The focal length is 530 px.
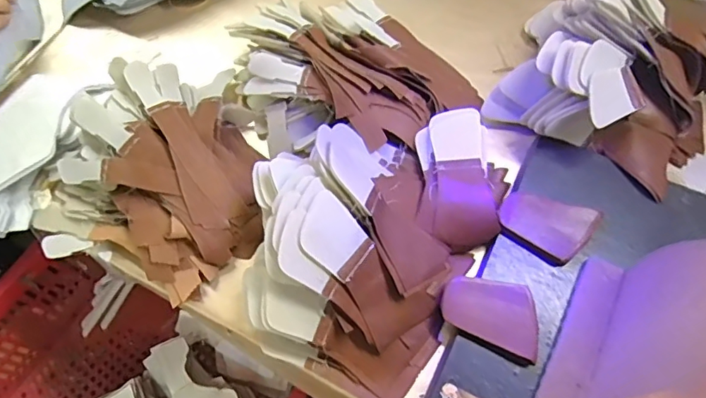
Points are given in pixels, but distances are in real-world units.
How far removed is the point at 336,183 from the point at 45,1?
0.506m

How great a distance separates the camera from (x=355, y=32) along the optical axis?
0.591 m

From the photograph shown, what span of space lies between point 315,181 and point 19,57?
1.394ft

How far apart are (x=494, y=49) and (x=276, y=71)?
258 mm

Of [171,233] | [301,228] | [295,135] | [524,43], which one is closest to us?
[301,228]

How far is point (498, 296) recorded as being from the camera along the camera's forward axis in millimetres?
452

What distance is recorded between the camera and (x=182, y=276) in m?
0.491

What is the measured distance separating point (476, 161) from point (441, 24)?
0.715 feet

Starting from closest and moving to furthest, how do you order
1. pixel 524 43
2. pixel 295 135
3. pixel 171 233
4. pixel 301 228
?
pixel 301 228, pixel 171 233, pixel 295 135, pixel 524 43

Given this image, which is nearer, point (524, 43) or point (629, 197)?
point (629, 197)

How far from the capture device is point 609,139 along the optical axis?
0.524m

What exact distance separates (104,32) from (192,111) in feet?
0.646

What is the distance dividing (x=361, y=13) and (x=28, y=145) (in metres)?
0.394

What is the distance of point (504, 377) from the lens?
435mm

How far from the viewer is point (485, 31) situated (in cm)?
62.7

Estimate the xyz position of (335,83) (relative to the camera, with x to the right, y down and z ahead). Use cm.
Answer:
(-1.8, -11.6, 53.0)

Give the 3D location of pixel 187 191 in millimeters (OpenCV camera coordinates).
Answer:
(-157, -7, 501)

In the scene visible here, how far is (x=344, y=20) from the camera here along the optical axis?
0.622 meters

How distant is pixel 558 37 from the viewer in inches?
20.16

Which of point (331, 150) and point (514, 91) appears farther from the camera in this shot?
point (514, 91)

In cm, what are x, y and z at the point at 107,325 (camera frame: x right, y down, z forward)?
(-38.9, 20.1, 83.5)

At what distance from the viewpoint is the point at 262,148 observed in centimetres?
56.3

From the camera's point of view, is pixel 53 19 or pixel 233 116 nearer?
pixel 233 116
